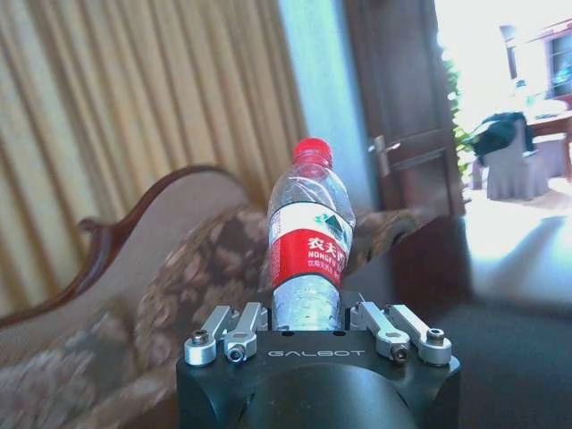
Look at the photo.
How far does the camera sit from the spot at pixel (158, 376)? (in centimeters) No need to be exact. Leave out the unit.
119

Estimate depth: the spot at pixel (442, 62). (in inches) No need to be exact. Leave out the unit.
88

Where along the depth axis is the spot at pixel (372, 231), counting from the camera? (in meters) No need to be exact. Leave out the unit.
1.30

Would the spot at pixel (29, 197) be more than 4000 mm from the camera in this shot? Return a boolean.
false

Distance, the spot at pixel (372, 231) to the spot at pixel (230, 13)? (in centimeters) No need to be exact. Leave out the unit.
211

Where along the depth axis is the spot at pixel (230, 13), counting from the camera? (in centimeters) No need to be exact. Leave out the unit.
255

